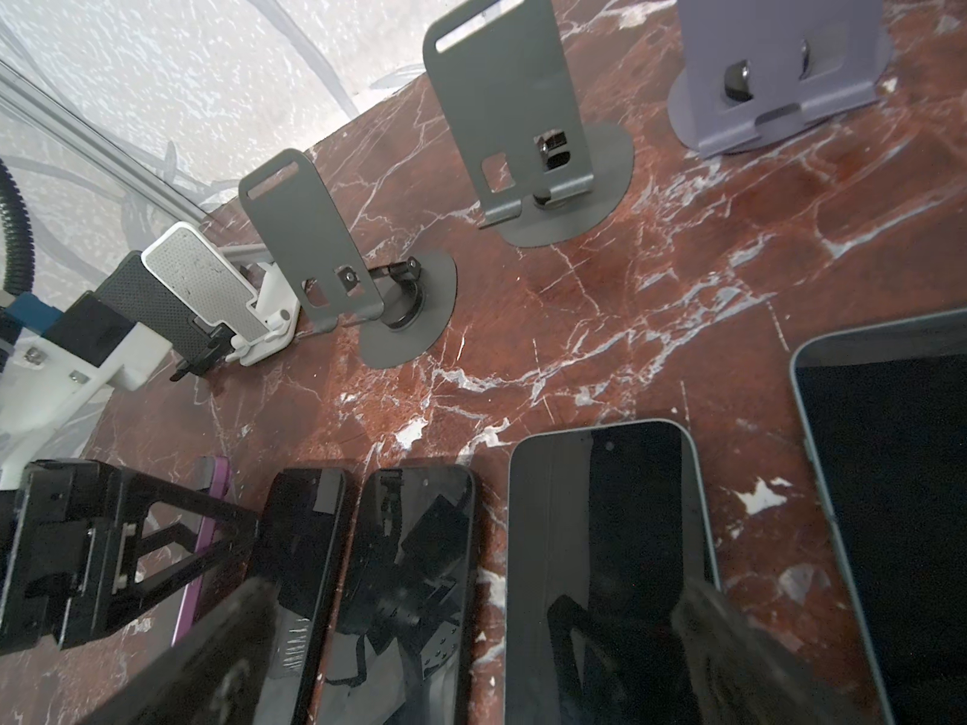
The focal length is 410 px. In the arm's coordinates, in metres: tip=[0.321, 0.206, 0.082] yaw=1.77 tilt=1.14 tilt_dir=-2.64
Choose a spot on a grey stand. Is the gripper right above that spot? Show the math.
Grey stand: at (398, 298)
Where the gripper would land: (568, 614)
Gap right in the image ≈ -0.090 m
Gap up in the image ≈ 0.174 m
Image right, in the arm's axes = (cos(yaw), sin(yaw)) = (cos(1.77), sin(1.77)) = (-0.198, 0.980)
Image up, in the arm's axes = (-sin(yaw), cos(yaw)) = (-0.980, -0.198)
Move = gap right · image right + gap up · image up = -0.090 · (-0.198, 0.980) + 0.174 · (-0.980, -0.198) = (-0.153, -0.123) m
Target = tip + move = (0.321, 0.206) + (-0.153, -0.123) = (0.168, 0.083) m
Length of the move = √((-0.153)² + (-0.123)²) = 0.196 m
Lined up (within 0.02 m)? 0.196 ≥ 0.02, so no
